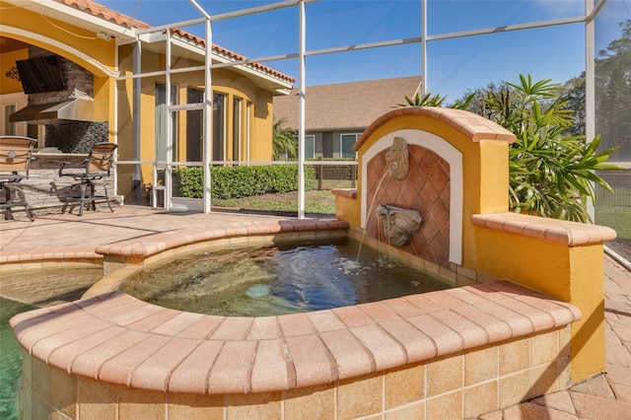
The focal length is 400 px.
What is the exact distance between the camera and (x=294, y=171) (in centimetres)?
1415

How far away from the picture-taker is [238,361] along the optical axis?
134 cm

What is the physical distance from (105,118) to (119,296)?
8489 mm

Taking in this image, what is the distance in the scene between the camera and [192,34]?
9172 mm

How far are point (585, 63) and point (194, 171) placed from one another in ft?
26.4

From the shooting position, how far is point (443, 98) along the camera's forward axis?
16.9 feet

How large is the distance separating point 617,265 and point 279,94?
38.5 feet

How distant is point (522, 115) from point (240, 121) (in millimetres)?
9441

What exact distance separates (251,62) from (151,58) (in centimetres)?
343

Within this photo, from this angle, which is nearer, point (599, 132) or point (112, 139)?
point (599, 132)

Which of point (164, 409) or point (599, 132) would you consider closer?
point (164, 409)

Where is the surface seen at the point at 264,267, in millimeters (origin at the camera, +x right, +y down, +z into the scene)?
(-437, 496, 3420)

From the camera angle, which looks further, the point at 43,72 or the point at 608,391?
the point at 43,72

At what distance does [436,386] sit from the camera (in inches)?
58.4

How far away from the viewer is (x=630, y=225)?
14.9 ft

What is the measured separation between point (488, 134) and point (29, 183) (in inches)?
322

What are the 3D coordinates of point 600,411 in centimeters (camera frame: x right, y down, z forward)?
(112, 79, 157)

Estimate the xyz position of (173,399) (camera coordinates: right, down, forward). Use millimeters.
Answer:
(-455, 606, 1271)

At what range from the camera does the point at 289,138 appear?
16203mm

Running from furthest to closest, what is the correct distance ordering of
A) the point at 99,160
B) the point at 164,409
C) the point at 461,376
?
the point at 99,160
the point at 461,376
the point at 164,409

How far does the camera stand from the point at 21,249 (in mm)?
4105

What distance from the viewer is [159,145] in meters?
9.76

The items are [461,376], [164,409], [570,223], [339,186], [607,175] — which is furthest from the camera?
[339,186]
